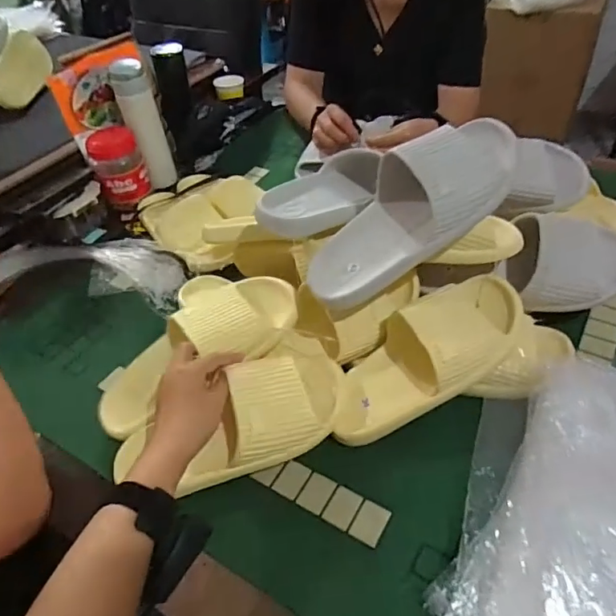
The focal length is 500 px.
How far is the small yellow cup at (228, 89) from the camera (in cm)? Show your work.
Edge pixels: (212, 84), (244, 84)
Physical size across the line of sight ≈ 7.5 cm
Size in the image = 244 - 212 = 32 px
Depth = focal length × physical size / size in the image = 500 × 7.5 / 32 = 117.2 cm
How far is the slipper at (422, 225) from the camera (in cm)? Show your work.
Edge pixels: (306, 279), (512, 131)
Physical size across the line of sight ≈ 26.9 cm
Size in the image = √((512 - 306)² + (279 - 131)²) = 254 px
Depth = focal length × physical size / size in the image = 500 × 26.9 / 254 = 53.0 cm
